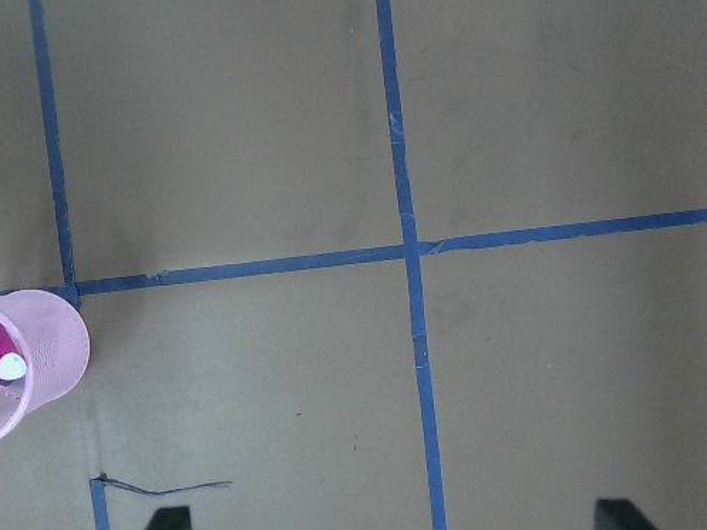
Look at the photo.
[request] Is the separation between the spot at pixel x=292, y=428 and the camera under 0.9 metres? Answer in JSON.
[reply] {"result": true}
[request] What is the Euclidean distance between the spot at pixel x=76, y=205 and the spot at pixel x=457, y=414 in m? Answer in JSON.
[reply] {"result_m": 0.314}
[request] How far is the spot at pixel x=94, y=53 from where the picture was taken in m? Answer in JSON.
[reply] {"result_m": 0.469}
